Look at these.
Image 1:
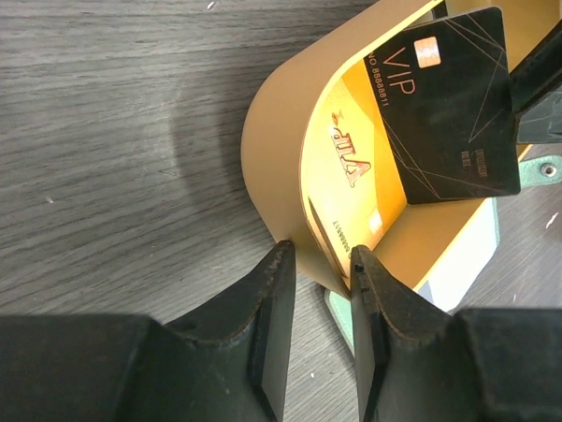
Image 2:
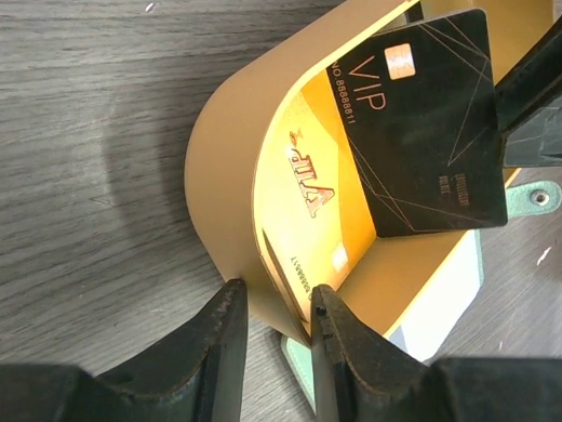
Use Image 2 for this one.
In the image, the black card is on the right.
